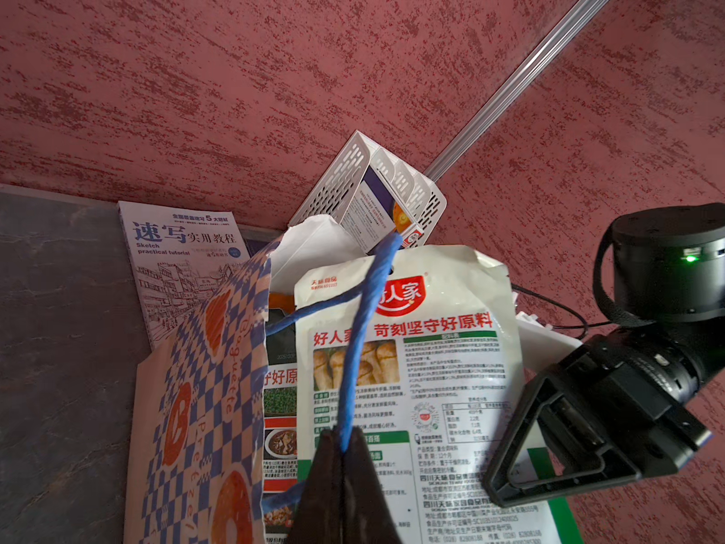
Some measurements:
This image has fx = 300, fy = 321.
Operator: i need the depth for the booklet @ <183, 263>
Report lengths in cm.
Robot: ~46.7 centimetres
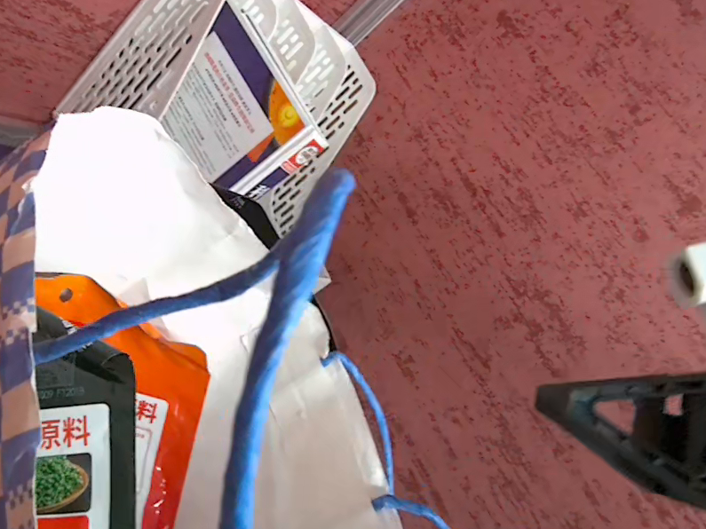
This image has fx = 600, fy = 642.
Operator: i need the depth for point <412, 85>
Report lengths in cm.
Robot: ~84.9 centimetres
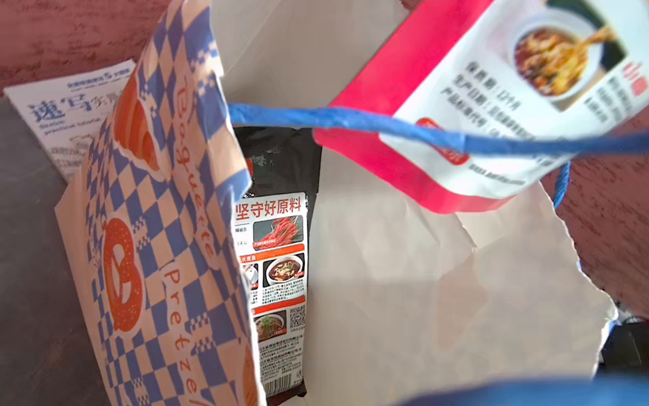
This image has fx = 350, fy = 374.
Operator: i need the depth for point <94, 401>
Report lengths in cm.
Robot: ~26.9 centimetres
